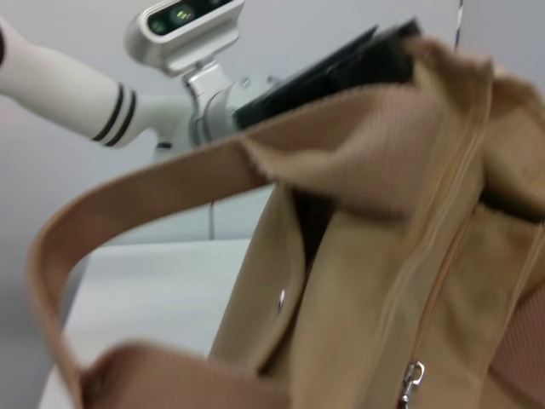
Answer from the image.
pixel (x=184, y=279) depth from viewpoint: 0.715 m
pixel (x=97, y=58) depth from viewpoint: 0.751 m
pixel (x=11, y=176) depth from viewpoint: 0.766 m
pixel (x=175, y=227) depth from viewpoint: 0.847 m
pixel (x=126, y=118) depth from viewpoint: 0.490 m
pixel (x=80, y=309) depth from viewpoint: 0.642 m
